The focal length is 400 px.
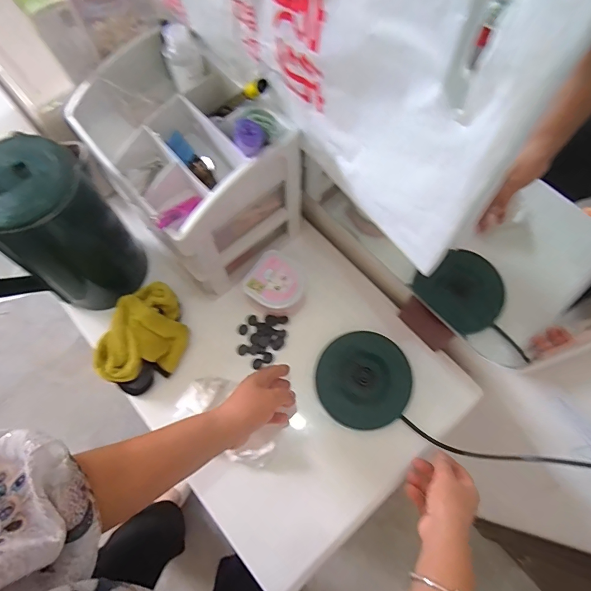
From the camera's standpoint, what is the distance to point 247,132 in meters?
0.437

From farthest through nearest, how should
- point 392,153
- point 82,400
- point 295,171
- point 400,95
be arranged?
point 82,400 > point 295,171 > point 392,153 > point 400,95

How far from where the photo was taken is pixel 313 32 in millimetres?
340

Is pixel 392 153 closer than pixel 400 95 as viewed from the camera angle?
No

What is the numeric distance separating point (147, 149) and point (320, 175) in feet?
0.802

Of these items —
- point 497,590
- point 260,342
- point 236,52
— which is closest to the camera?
point 236,52

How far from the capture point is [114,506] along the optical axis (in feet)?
1.218

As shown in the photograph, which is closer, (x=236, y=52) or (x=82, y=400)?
(x=236, y=52)

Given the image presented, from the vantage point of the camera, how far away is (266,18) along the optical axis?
0.366m

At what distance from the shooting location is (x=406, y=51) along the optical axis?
287mm

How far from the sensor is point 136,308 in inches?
22.72

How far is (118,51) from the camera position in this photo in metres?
0.547

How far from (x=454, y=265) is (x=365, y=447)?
1.017 ft

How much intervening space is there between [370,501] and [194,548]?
0.850 metres

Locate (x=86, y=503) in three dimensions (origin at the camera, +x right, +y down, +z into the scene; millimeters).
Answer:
(-175, 174, 339)

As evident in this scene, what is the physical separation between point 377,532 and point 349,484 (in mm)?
761

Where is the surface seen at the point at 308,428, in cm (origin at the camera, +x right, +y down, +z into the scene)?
(1.8, 19.1, 58.3)

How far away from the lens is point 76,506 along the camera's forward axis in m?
0.334

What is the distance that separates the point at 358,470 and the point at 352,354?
0.525ft

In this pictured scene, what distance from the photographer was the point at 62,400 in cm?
132.4

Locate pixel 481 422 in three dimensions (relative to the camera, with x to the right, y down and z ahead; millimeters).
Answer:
(260, 177, 566)

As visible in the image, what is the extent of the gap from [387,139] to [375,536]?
116.4 centimetres

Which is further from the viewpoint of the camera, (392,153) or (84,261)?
(84,261)
